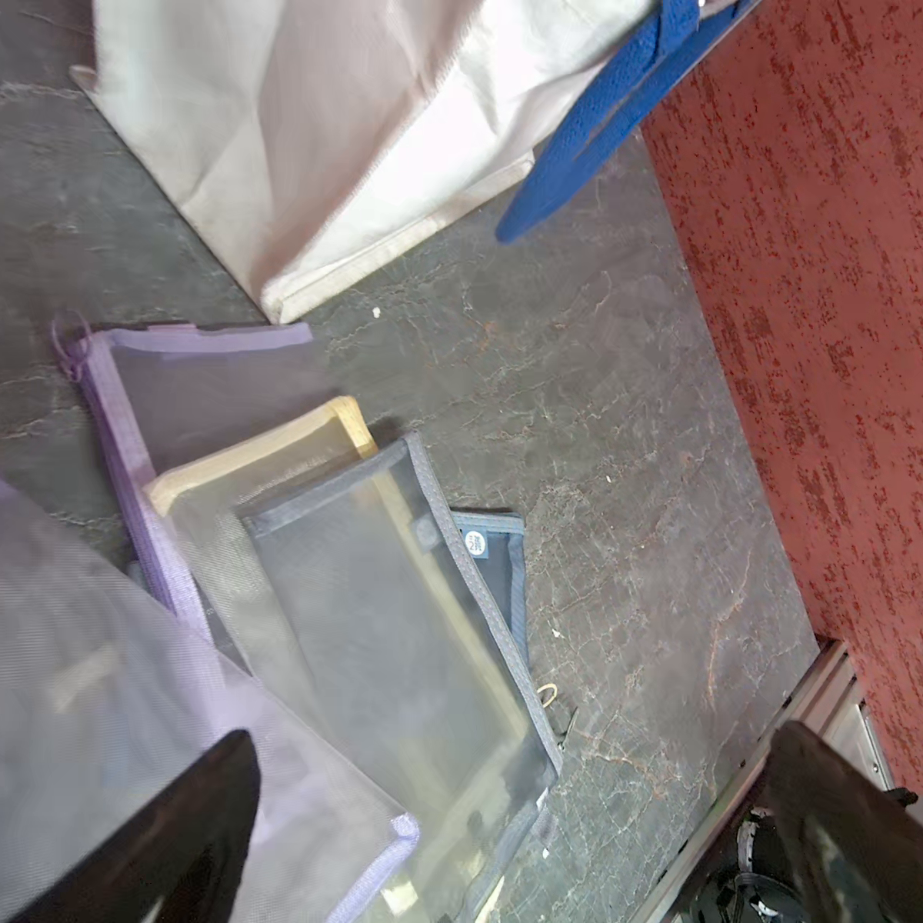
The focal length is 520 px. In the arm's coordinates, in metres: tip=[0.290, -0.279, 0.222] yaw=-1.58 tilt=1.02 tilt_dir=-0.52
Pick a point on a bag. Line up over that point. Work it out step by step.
Bag: at (6, 700)
Where the gripper would land: (253, 702)
Offset right in the image ≈ -0.085 m
Offset up in the image ≈ 0.003 m
Image right, in the arm's axes = (cos(yaw), sin(yaw)) = (cos(-1.58), sin(-1.58)) = (-0.009, -1.000)
Image up, in the arm's axes = (-sin(yaw), cos(yaw)) = (1.000, -0.009)
Move = offset right * image right + offset up * image up = -0.085 * (-0.009, -1.000) + 0.003 * (1.000, -0.009) = (0.004, 0.085) m
Target = tip + move = (0.290, -0.279) + (0.004, 0.085) = (0.294, -0.194) m
Distance to move = sqrt(0.004^2 + 0.085^2) = 0.085 m
Lined up to begin with (within 0.02 m)? 0.085 >= 0.02, so no
